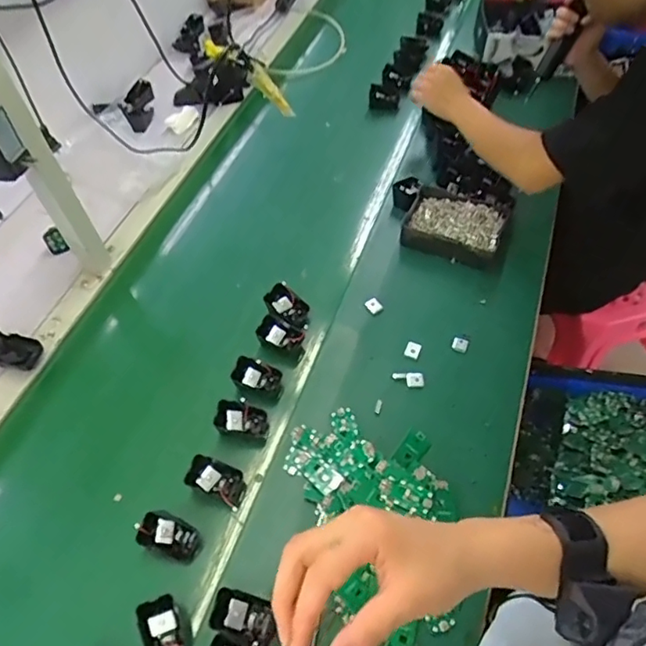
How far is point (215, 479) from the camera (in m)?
0.711
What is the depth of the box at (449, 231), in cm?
95.5
